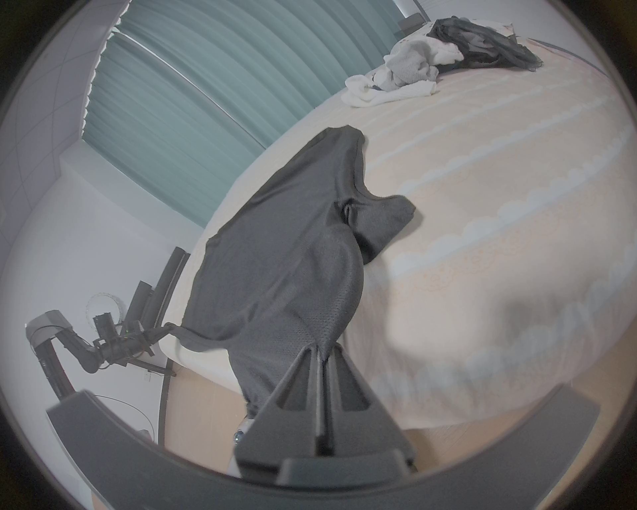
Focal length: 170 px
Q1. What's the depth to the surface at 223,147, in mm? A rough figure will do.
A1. 1478 mm or so.

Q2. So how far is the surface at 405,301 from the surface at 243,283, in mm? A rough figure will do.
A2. About 238 mm, straight-line.

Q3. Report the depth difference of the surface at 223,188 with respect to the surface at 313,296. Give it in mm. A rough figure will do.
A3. Approximately 1764 mm.

